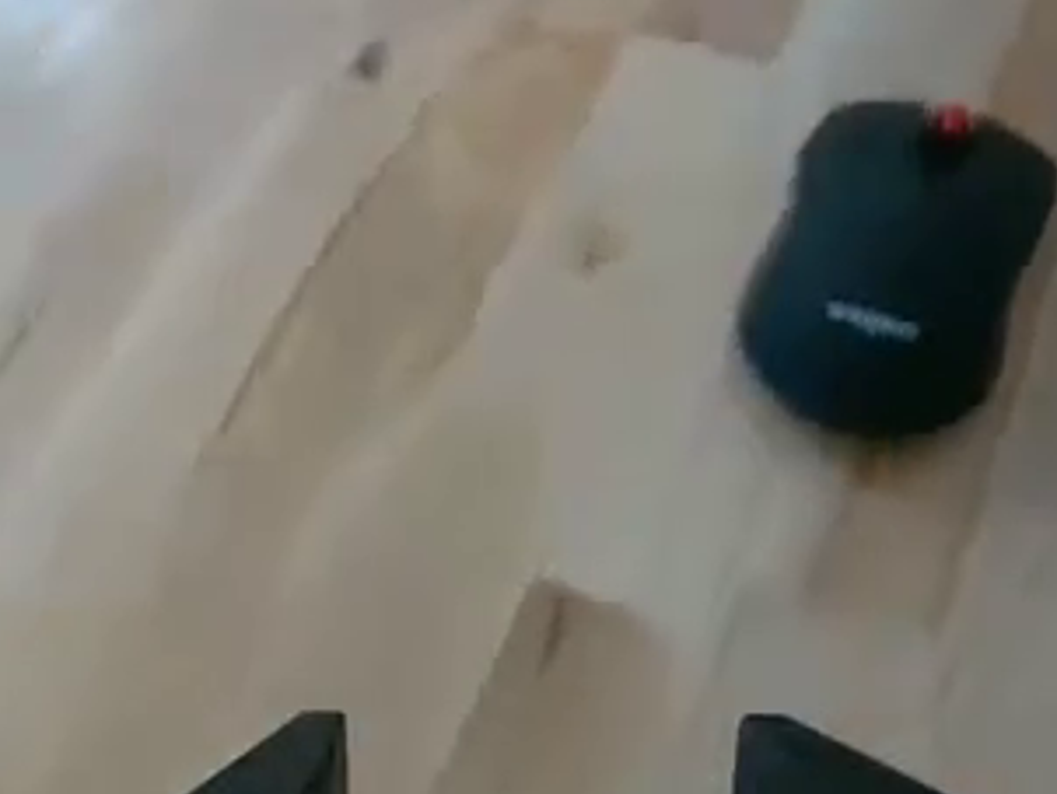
Any idea how wide the mouse is?
5.5 centimetres.
